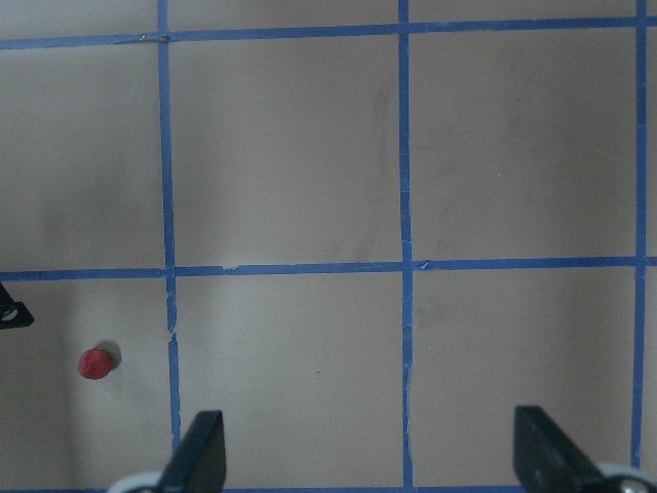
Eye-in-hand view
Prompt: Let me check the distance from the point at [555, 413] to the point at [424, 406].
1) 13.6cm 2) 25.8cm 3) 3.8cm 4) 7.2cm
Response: 1

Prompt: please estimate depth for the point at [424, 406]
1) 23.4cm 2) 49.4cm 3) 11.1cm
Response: 2

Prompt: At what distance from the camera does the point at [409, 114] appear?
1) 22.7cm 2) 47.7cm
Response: 2

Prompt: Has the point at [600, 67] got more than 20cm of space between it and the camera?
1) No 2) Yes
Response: 2

